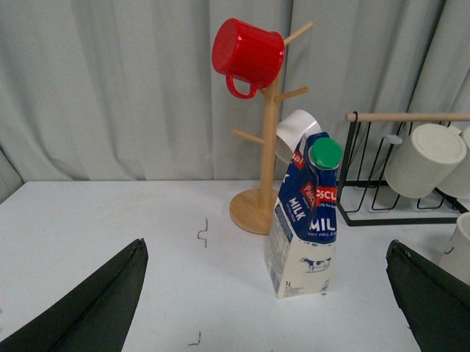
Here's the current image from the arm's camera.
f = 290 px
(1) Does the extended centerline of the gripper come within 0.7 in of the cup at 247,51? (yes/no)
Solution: No.
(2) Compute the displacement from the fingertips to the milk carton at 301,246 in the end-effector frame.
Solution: 2.4 in right, then 5.7 in down, then 6.2 in forward.
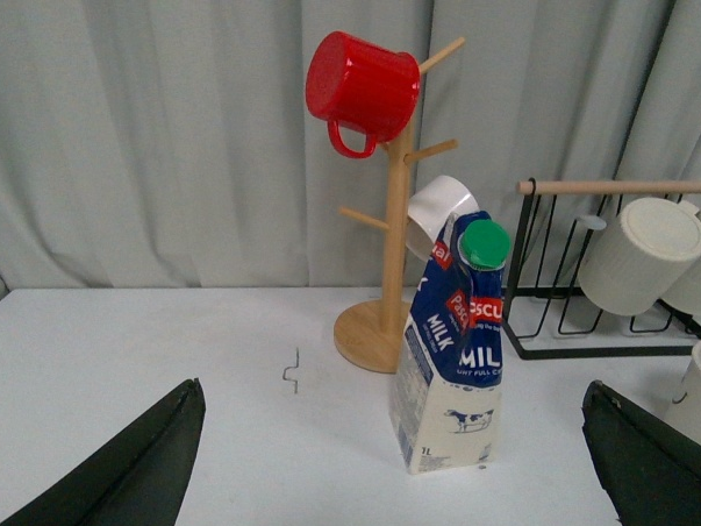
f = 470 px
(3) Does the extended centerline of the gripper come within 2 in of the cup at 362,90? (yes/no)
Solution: Yes.
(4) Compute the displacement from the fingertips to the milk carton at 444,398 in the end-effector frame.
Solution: 2.4 in right, then 6.1 in down, then 6.2 in forward.
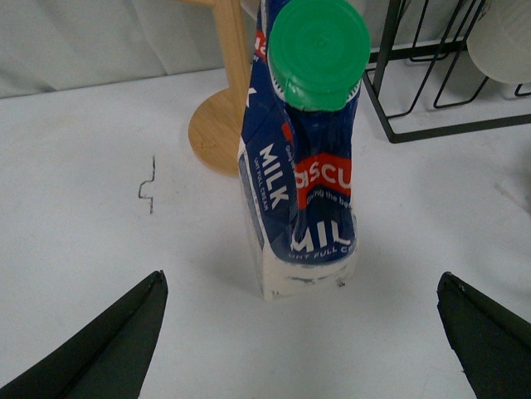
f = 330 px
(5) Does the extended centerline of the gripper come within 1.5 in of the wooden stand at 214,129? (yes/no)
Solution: No.
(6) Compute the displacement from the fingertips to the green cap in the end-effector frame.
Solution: 0.2 in right, then 2.5 in up, then 0.9 in forward.
